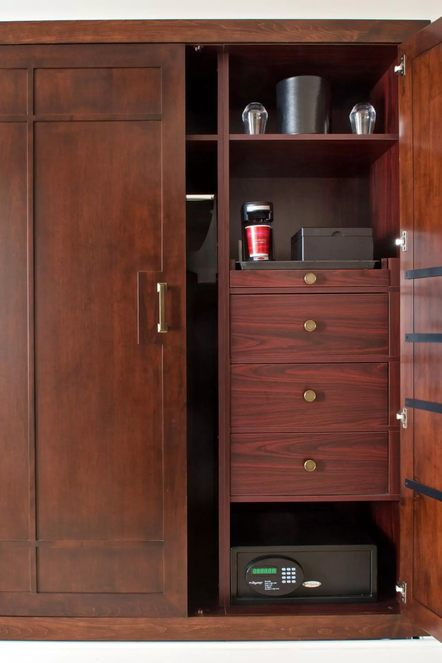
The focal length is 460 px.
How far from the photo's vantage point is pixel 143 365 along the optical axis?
138 cm

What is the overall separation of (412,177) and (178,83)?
75cm

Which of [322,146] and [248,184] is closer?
[322,146]

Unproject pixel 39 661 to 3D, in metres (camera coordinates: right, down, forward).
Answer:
(-0.53, 0.96, 1.34)

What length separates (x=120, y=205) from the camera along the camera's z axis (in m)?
1.38

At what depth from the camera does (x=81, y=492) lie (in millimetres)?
1379

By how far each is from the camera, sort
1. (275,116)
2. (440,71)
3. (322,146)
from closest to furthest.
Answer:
(440,71), (322,146), (275,116)

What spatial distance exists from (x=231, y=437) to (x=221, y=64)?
116 cm

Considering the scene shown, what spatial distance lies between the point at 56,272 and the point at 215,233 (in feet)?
2.21

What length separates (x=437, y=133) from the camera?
1.27 metres

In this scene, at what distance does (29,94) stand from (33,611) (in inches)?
60.8

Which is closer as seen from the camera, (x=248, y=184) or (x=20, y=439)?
(x=20, y=439)

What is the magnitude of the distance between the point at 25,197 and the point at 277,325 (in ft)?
2.79

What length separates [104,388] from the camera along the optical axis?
4.53 feet

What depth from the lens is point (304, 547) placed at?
1441mm

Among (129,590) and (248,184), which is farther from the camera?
(248,184)

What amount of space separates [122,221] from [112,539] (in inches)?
37.6

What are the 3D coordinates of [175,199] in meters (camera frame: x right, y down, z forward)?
(-0.14, -0.40, 1.38)

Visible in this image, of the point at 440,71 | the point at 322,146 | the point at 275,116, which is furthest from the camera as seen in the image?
the point at 275,116

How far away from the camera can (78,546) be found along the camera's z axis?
137 centimetres

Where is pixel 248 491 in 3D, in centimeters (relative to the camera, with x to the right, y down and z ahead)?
(8, 49, 142)

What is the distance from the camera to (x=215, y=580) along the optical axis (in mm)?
1538

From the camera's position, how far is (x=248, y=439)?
142cm
